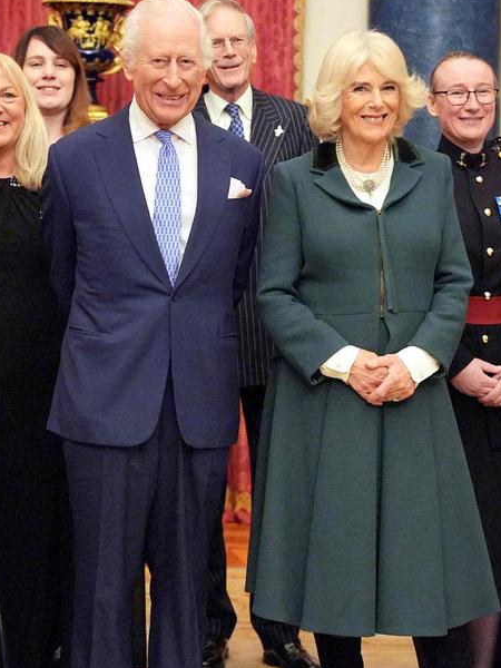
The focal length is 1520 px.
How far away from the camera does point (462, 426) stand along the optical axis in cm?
368

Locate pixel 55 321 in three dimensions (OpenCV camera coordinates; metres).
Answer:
(-0.46, -0.03, 3.57)

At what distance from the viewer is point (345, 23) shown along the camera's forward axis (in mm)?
6542

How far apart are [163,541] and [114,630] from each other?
22 centimetres

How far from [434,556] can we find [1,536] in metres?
1.04

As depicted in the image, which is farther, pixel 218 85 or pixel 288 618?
pixel 218 85

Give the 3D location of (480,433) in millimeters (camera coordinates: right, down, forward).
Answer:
(555, 241, 3675)

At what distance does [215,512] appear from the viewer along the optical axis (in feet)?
11.5

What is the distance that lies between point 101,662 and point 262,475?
54cm

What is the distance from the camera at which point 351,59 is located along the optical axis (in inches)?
128

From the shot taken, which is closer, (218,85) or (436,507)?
(436,507)

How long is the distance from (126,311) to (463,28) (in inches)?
125

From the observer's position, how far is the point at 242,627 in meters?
4.68

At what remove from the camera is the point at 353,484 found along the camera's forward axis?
3205 mm

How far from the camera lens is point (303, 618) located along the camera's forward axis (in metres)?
3.21

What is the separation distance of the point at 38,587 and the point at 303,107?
5.06 feet

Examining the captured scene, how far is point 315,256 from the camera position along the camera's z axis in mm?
3286

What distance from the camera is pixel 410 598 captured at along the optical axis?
3185 millimetres

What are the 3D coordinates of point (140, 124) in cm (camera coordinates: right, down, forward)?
(-24, -46, 331)

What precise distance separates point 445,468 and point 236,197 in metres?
0.74
